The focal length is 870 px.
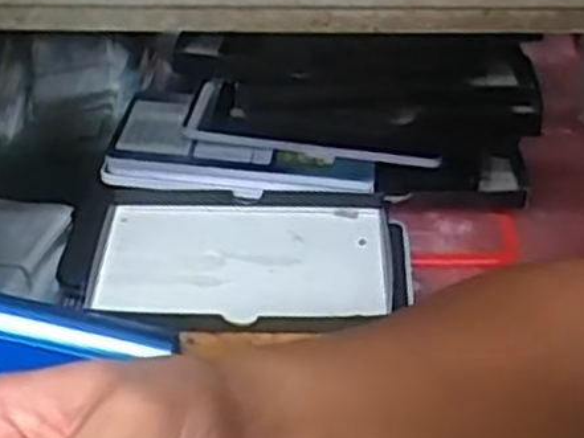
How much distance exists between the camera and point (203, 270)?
1.718 feet

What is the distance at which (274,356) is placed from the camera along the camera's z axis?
13.56 inches

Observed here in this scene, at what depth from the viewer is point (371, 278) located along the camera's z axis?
1.709 feet

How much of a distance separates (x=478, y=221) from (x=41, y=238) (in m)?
0.32

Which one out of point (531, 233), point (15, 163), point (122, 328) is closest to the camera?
point (122, 328)

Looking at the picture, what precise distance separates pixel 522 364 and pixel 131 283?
232mm

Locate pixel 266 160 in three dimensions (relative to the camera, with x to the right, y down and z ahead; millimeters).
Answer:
(-17, -39, 578)

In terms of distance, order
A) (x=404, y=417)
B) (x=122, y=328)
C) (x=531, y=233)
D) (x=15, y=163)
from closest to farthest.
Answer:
(x=404, y=417)
(x=122, y=328)
(x=531, y=233)
(x=15, y=163)

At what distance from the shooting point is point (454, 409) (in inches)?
14.86

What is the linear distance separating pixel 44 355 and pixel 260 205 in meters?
0.18

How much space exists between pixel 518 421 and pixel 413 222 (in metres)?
0.23

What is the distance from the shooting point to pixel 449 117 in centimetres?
55.2

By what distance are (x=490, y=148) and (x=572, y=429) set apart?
0.22 metres

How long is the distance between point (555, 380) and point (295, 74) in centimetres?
25.1

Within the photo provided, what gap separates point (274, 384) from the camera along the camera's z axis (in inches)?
13.34

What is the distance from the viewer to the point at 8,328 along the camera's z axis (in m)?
0.44

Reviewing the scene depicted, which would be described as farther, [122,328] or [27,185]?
[27,185]

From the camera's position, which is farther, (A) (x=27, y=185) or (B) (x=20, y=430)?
(A) (x=27, y=185)

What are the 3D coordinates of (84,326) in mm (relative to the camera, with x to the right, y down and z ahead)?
(-108, 55, 452)

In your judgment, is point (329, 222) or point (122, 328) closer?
point (122, 328)

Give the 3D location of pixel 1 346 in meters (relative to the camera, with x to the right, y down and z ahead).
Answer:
(-0.143, 0.062, 0.429)

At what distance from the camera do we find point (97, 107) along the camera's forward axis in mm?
776

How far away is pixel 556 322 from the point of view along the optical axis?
0.40 meters
